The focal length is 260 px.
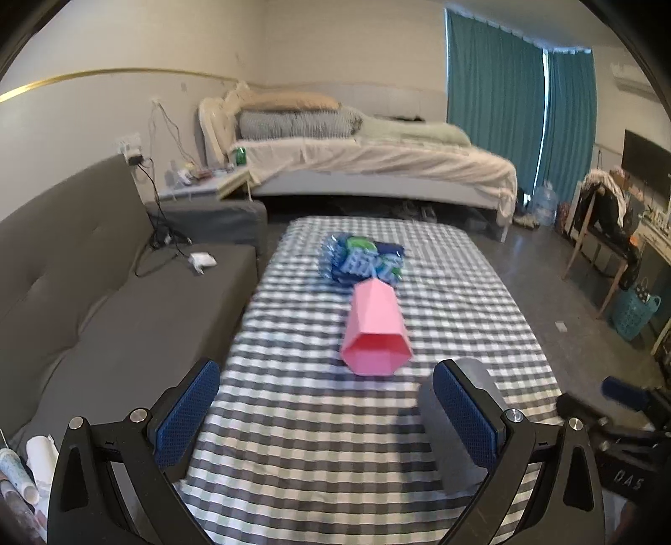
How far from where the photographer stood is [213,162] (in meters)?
1.462

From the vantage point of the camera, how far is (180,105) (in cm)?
107.0

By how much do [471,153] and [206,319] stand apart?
70.81 inches

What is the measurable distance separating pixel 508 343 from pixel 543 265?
174.6cm

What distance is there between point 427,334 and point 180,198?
1.239 metres

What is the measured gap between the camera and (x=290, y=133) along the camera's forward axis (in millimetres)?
1503

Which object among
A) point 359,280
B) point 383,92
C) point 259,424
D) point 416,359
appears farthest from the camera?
point 383,92

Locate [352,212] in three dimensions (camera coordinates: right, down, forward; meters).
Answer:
(0.195, -0.553, 1.869)

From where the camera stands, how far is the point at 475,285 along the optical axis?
36.4 centimetres

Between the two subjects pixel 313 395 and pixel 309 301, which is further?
pixel 309 301

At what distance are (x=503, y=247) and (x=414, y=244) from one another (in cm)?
157.3

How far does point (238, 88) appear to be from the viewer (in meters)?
1.621

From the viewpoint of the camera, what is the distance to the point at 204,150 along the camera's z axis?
56.87 inches

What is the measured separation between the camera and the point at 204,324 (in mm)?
590

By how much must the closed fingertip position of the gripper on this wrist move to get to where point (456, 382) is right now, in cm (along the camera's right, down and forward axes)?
(5.0, 0.2, -4.5)

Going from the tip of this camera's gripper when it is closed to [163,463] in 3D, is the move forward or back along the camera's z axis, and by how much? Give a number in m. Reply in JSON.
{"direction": "back", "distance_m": 0.077}

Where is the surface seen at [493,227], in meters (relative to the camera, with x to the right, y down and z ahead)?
(1.295, -0.460, 1.655)

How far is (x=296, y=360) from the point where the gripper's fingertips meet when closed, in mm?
146

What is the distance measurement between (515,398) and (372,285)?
0.212m

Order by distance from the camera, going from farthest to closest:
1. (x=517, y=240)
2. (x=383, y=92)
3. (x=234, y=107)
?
1. (x=383, y=92)
2. (x=517, y=240)
3. (x=234, y=107)

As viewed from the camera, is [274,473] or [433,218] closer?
[274,473]

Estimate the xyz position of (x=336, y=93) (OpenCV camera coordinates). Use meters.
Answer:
(0.126, -2.197, 2.333)

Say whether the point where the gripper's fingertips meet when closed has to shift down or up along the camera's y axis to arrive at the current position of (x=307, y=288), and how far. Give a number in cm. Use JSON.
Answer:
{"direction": "up", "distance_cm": 3.2}

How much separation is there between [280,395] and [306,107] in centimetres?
183.5

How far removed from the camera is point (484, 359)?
25.2 cm

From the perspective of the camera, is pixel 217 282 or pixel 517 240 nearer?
pixel 217 282

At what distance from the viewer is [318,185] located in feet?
5.013
